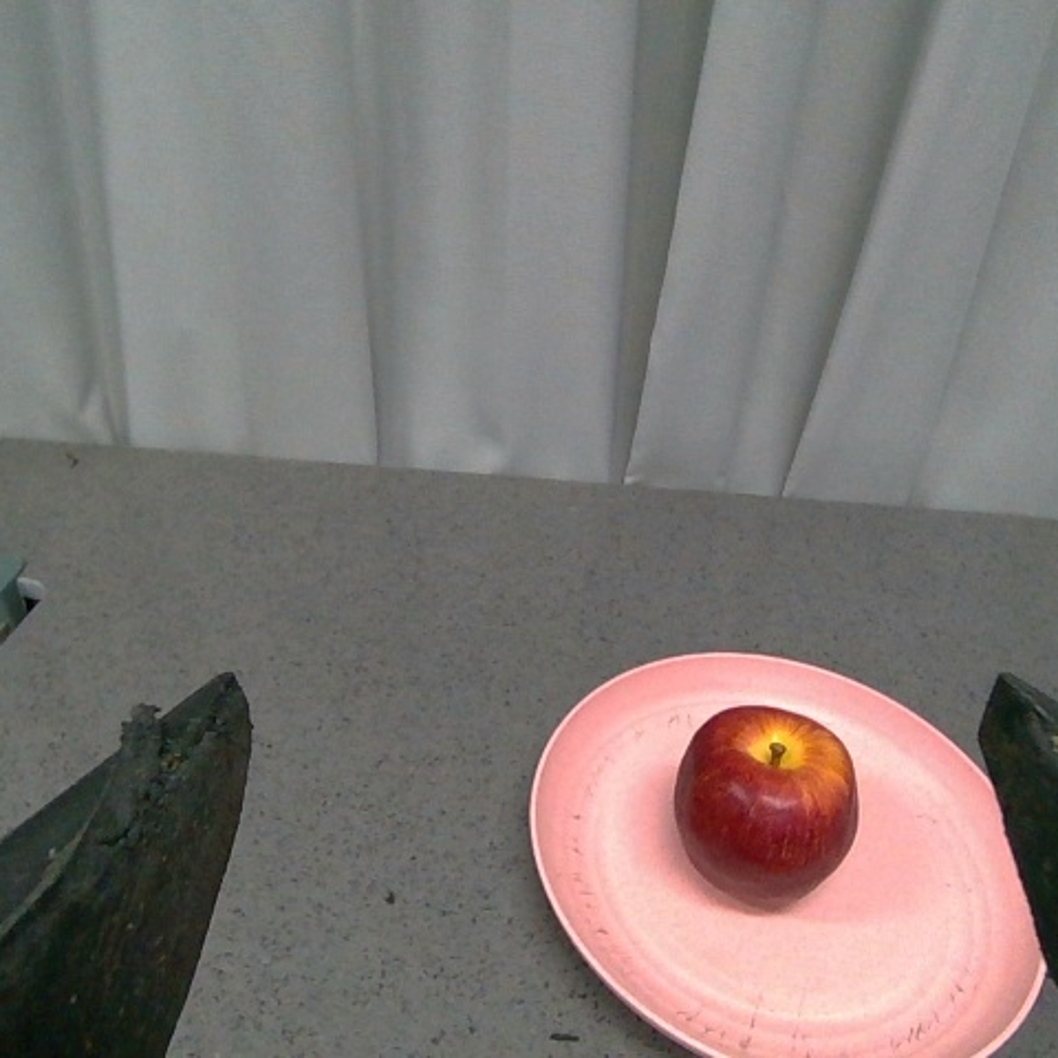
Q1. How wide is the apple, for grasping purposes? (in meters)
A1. Roughly 0.074 meters.

